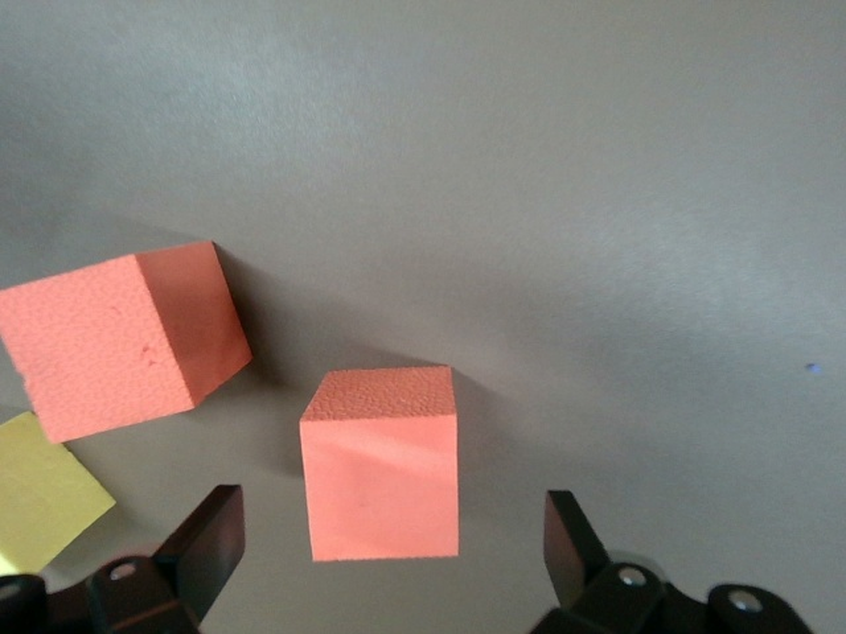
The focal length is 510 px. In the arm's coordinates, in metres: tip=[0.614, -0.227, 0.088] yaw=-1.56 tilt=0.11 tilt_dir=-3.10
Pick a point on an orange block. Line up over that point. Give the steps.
Orange block: at (380, 464)
Going straight down, the gripper lands at: (399, 468)
Gap right in the picture ~ -0.007 m
Gap up in the picture ~ 0.002 m
Picture right, in the arm's axes = (cos(yaw), sin(yaw)) = (cos(-1.56), sin(-1.56)) = (0.011, -1.000)
Picture up, in the arm's axes = (-sin(yaw), cos(yaw)) = (1.000, 0.011)
Move = gap right * picture right + gap up * picture up = -0.007 * (0.011, -1.000) + 0.002 * (1.000, 0.011) = (0.002, 0.007) m
New position = tip + move = (0.614, -0.227) + (0.002, 0.007) = (0.616, -0.220) m
Distance to move = sqrt(0.002**2 + 0.007**2) = 0.007 m
Lined up before moving (within 0.02 m)? 0.007 < 0.02, so yes
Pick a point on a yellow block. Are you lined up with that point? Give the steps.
Yellow block: at (40, 497)
Going straight down, the gripper lands at: (399, 468)
Gap right in the picture ~ -0.168 m
Gap up in the picture ~ -0.029 m
Picture right, in the arm's axes = (cos(yaw), sin(yaw)) = (cos(-1.56), sin(-1.56)) = (0.011, -1.000)
Picture up, in the arm's axes = (-sin(yaw), cos(yaw)) = (1.000, 0.011)
Move = gap right * picture right + gap up * picture up = -0.168 * (0.011, -1.000) + (-0.029) * (1.000, 0.011) = (-0.031, 0.168) m
New position = tip + move = (0.614, -0.227) + (-0.031, 0.168) = (0.583, -0.059) m
Distance to move = sqrt((-0.031)**2 + 0.168**2) = 0.171 m
Lined up (within 0.02 m)? 0.171 >= 0.02, so no
